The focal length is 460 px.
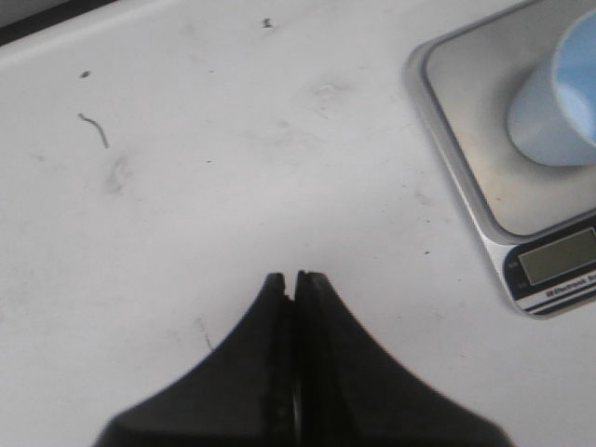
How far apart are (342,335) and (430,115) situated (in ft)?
0.825

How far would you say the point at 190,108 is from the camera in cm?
34.9

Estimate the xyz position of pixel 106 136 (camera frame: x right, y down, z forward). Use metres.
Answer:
(-0.146, -0.050, 0.349)

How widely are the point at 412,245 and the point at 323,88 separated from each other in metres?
0.135

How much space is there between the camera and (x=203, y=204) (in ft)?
1.116

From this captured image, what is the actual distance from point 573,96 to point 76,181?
35.2cm

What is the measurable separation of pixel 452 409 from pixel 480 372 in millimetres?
288

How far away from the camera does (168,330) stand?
0.331 meters

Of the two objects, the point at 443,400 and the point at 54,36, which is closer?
the point at 443,400

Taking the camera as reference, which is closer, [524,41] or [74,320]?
[524,41]

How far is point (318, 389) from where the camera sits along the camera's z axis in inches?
3.09

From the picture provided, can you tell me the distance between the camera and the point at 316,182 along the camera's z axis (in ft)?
1.111

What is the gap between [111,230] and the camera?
1.118 feet

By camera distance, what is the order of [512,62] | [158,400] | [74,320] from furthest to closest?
[74,320] → [512,62] → [158,400]

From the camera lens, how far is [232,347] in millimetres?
83

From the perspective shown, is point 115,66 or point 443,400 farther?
point 115,66

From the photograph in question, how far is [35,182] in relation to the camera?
0.347 meters

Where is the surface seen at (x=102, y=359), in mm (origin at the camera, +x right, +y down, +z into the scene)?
(-140, 113, 330)

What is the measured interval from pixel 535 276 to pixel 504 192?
0.062 metres

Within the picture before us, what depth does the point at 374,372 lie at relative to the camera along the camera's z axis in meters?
0.074

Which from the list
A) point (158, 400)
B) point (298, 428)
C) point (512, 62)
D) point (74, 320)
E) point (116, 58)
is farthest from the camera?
point (116, 58)

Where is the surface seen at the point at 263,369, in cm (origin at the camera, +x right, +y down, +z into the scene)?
(-0.6, 2.7, 7.4)
